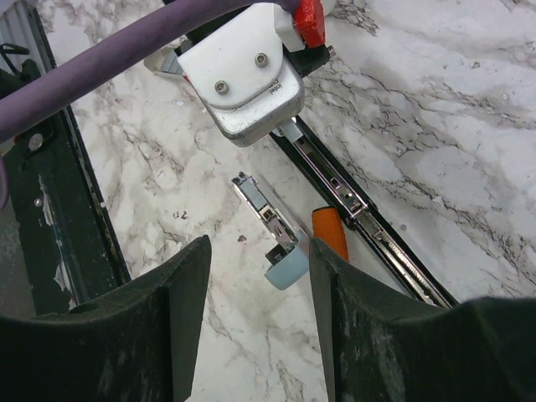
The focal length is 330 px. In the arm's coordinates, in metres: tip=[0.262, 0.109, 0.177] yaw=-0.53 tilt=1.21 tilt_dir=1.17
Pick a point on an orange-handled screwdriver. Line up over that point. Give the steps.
Orange-handled screwdriver: pixel (332, 235)
Where the gripper would land: (292, 262)
Error right in the image ≈ 0.011 m
Error up in the image ≈ 0.033 m
Image right, in the arm's axes = (cos(yaw), sin(yaw)) = (cos(-0.53), sin(-0.53)) = (0.863, -0.506)
Image up, in the arm's axes = (-sin(yaw), cos(yaw)) = (0.506, 0.863)
Move = error right · image right + error up · image up = 0.011 · (0.863, -0.506) + 0.033 · (0.506, 0.863) = (0.026, 0.023) m
Goal = tip + move = (0.262, 0.109) + (0.026, 0.023) = (0.288, 0.132) m
Distance to move = √(0.026² + 0.023²) = 0.035 m
Lined up before the move (within 0.02 m)? 0.035 ≥ 0.02, so no
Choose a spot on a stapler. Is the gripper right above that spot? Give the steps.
Stapler: pixel (369, 226)
Where the gripper would land: (292, 262)
Error right in the image ≈ 0.043 m
Error up in the image ≈ 0.039 m
Image right, in the arm's axes = (cos(yaw), sin(yaw)) = (cos(-0.53), sin(-0.53)) = (0.863, -0.506)
Image up, in the arm's axes = (-sin(yaw), cos(yaw)) = (0.506, 0.863)
Move = error right · image right + error up · image up = 0.043 · (0.863, -0.506) + 0.039 · (0.506, 0.863) = (0.057, 0.012) m
Goal = tip + move = (0.262, 0.109) + (0.057, 0.012) = (0.319, 0.121) m
Distance to move = √(0.057² + 0.012²) = 0.058 m
Lined up (within 0.02 m)? 0.058 ≥ 0.02, so no
